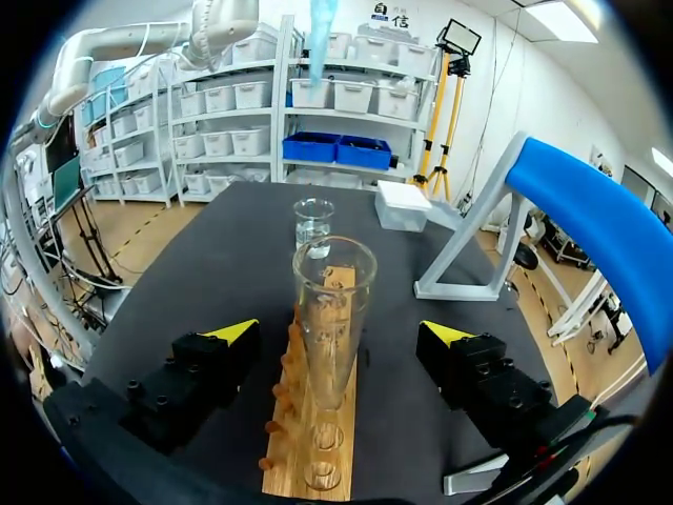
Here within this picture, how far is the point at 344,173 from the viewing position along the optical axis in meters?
2.09

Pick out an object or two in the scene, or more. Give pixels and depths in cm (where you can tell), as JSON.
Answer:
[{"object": "clear test tube", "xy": [331, 317]}, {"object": "white tip box", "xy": [406, 206], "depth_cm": 44.1}]

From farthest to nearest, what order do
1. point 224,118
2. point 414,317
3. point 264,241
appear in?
1. point 224,118
2. point 264,241
3. point 414,317

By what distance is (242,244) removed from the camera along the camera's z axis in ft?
1.26

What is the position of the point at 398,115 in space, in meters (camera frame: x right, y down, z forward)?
(0.418, -0.963, 1.393)

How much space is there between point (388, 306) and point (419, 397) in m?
0.14

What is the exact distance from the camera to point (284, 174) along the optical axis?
182.6 centimetres

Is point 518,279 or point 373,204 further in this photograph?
point 518,279

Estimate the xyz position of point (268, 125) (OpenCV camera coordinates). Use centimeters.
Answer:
(-68.3, -113.5, 179.6)

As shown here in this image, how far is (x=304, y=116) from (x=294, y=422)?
7.551ft

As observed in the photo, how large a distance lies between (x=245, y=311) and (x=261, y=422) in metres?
0.15

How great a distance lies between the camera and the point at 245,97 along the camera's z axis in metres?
1.39

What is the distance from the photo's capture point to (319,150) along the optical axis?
1583 mm

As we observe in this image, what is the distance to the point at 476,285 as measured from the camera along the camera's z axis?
354 millimetres

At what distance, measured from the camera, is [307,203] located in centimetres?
36.2

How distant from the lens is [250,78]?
1604 mm

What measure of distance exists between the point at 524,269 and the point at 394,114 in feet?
6.42

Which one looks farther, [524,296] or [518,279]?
[518,279]
